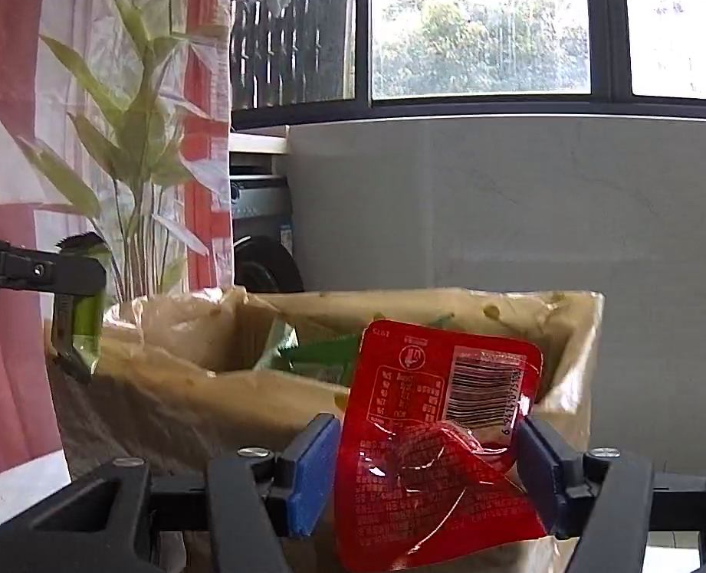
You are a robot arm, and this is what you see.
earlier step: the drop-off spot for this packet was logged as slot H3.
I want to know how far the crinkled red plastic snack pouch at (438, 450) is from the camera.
0.4 ft

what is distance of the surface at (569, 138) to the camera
4.4 ft

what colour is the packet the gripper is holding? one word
red

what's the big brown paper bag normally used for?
it's used for holding and carrying things.

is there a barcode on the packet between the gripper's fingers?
yes, there is

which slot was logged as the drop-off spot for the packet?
the drop-off spot was logged as slot H3.

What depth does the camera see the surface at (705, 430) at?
4.3 ft

